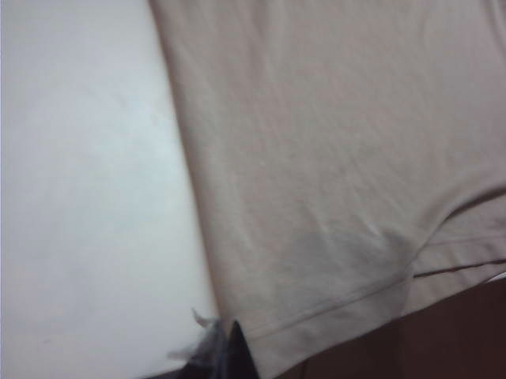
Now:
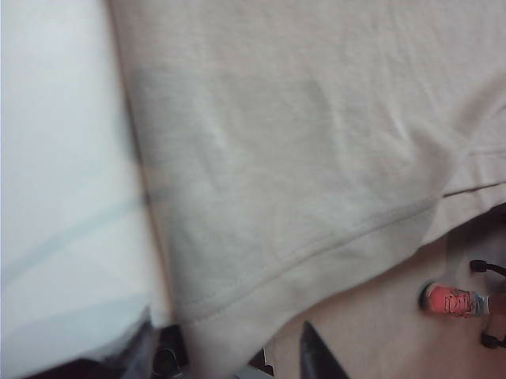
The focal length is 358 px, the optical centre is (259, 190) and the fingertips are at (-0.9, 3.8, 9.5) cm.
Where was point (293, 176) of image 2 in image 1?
[297, 263]
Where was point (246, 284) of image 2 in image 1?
[270, 327]
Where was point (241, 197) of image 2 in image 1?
[264, 275]
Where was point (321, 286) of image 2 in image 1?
[326, 336]
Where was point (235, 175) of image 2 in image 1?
[259, 263]
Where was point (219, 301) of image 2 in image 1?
[254, 335]
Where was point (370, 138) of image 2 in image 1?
[351, 238]
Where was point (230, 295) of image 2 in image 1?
[260, 332]
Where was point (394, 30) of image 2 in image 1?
[358, 171]
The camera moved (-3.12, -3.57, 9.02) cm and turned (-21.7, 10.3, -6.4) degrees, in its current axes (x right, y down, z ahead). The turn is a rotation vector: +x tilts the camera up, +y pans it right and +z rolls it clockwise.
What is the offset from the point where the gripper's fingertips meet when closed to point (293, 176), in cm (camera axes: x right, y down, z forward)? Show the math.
In image 1: (297, 263)
Lens distortion: small
With the camera's turn undone = (297, 263) rotated by (21.7, -10.3, 6.4) degrees = (231, 126)
Shift in x = 231 - 293 = -62 px
Pixels from centre = 231 - 259 = -28 px
Depth = (focal length * move right - pixels from centre * move ahead) / shift = (358 * (-3.12) - (-28) * 9.02) / (-62) = (-1116.96 - (-252.56)) / (-62) = -864.4 / (-62) = 13.9 cm
Right of the camera = (x - centre x) * depth / focal length = (293 - 259) * 13.9 / 358 = 1.3 cm
Down from the camera = (y - centre y) * depth / focal length = (176 - 190) * 13.9 / 358 = -0.5 cm
Offset = (right, down, depth) - fingertips = (1.3, -0.5, 13.9) - (-0.9, 3.8, 9.5) = (2.2, -4.3, 4.4) cm
Would the fingertips close on that exact spot? no
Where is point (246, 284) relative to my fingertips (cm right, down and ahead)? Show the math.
In image 1: (270, 327)
Lens distortion: small
With the camera's turn undone = (270, 327) rotated by (21.7, -10.3, 6.4) degrees = (199, 183)
Shift in y = 183 - 284 = -101 px
Pixels from centre = 183 - 190 = -7 px
Depth = (focal length * move down - pixels from centre * move ahead) / shift = (358 * (-3.57) - (-7) * 9.02) / (-101) = (-1278.06 - (-63.14)) / (-101) = -1214.92 / (-101) = 12.0 cm
Right of the camera = (x - centre x) * depth / focal length = (246 - 259) * 12.0 / 358 = -0.4 cm
Down from the camera = (y - centre y) * depth / focal length = (284 - 190) * 12.0 / 358 = 3.2 cm
Offset = (right, down, depth) - fingertips = (-0.4, 3.2, 12.0) - (-0.9, 3.8, 9.5) = (0.5, -0.6, 2.5) cm
Would the fingertips close on that exact spot? no
